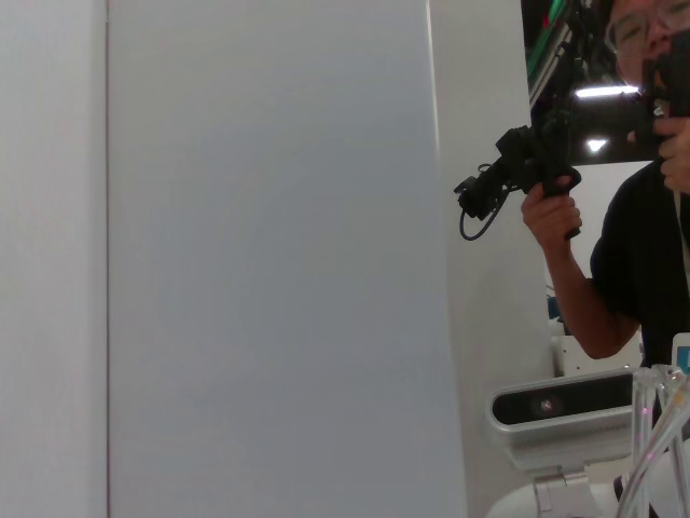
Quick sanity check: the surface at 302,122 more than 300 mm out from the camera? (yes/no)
yes

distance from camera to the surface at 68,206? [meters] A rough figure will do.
approximately 0.68 m

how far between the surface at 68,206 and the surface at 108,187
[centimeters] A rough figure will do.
approximately 9 cm

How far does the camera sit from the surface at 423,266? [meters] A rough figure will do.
approximately 0.74 m

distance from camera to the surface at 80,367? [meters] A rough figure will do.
approximately 0.69 m

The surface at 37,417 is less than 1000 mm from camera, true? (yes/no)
yes

